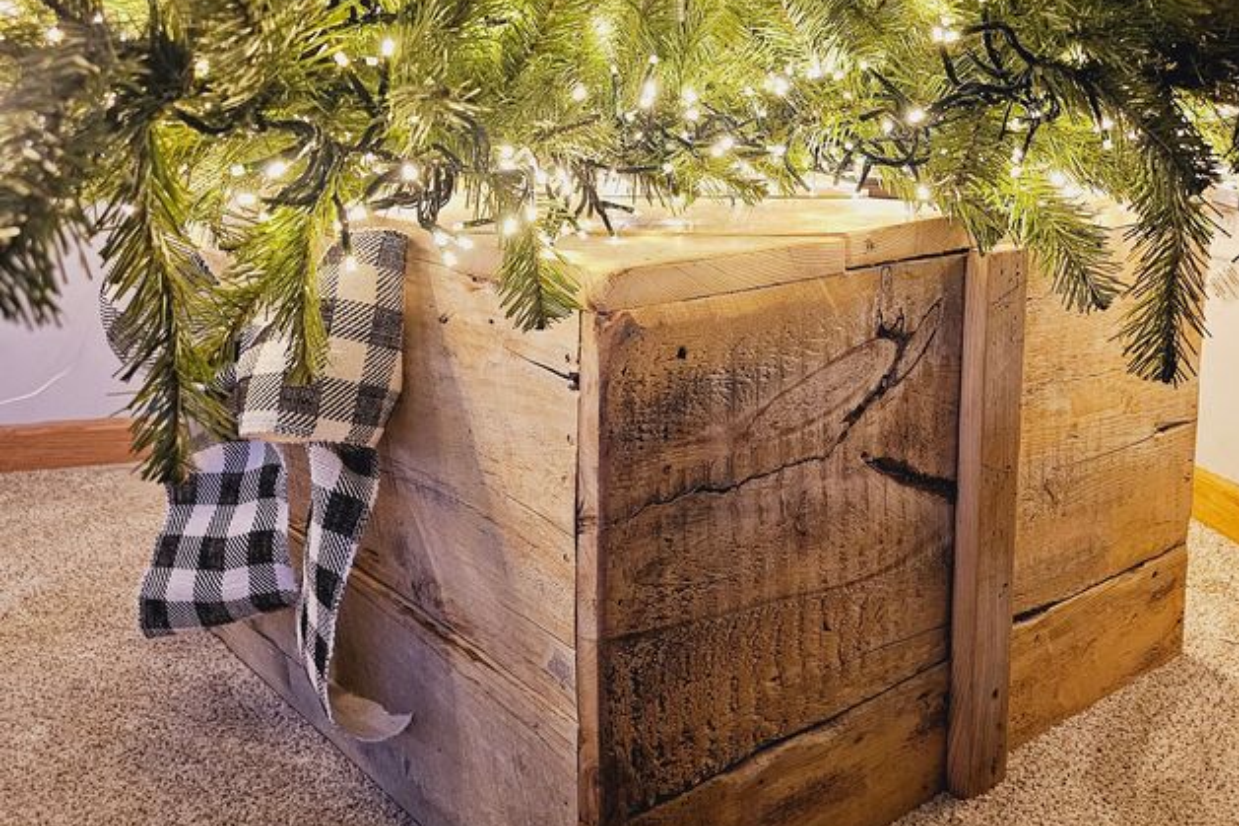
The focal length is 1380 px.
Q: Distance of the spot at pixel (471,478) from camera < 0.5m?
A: No.
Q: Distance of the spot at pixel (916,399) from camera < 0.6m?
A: No.
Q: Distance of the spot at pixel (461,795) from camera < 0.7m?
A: No.
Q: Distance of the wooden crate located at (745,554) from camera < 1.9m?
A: Yes.
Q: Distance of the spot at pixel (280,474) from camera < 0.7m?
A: No.
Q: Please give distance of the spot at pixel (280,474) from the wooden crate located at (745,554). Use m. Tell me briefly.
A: 0.485m
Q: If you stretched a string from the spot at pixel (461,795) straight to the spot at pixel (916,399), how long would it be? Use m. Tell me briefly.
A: About 0.486m apart.
